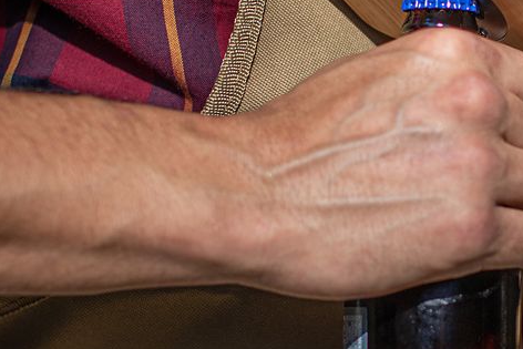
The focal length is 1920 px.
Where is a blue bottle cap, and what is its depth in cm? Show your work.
Location: (440, 1)
Endpoints: (402, 0), (478, 2)
Size in the image = √((478 − 402)² + (2 − 0)²) = 76 px
Actual size ≈ 2.8 cm
Distance = focal length × actual size ÷ size in the image = 1920 × 2.8 ÷ 76 = 70.7 cm
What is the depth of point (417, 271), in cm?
69.1
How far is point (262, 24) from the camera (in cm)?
76.6
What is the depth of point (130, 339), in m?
0.776
